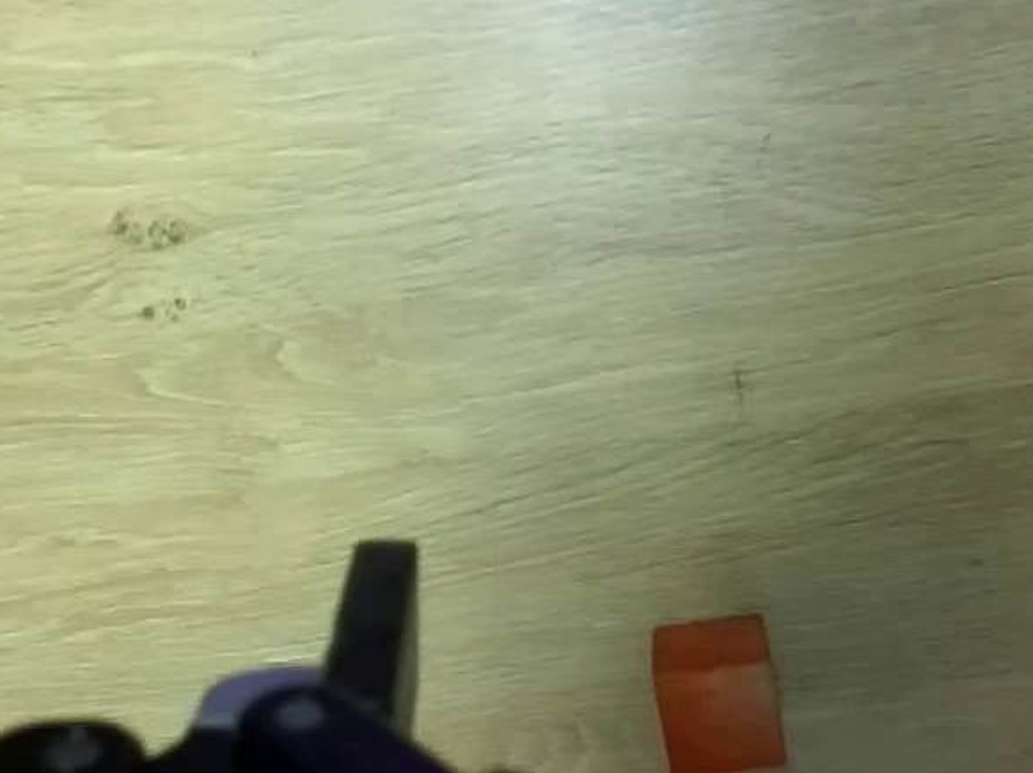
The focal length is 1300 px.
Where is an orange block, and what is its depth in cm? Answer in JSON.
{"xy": [719, 724], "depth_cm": 43.0}
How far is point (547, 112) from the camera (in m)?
0.41
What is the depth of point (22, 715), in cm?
50.0
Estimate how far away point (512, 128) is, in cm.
41.4
